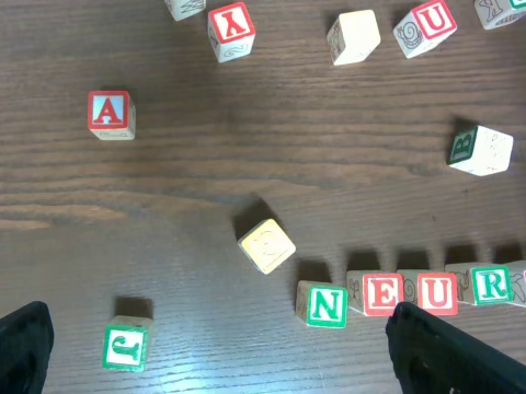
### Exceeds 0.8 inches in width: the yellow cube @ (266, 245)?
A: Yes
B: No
A

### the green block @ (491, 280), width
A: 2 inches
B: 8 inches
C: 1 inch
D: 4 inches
C

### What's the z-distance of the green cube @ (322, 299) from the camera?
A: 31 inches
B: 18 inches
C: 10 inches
C

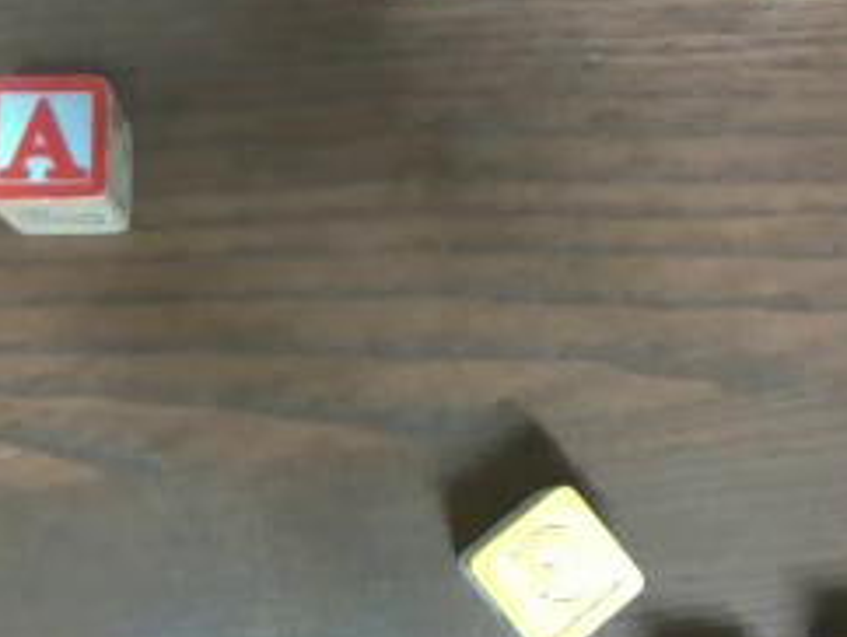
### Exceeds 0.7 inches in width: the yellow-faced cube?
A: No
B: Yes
B

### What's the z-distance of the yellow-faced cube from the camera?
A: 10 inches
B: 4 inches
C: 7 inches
A

